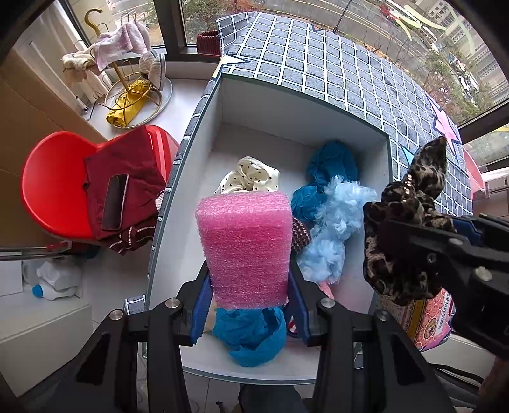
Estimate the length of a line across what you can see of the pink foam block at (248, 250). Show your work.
True span ≈ 4.1 cm
Opposite edges: (204, 253), (290, 248)
Span in the image = √((290 − 204)² + (253 − 248)²) = 86 px
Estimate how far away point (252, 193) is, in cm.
9.1
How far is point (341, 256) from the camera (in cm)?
19.9
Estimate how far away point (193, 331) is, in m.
0.065
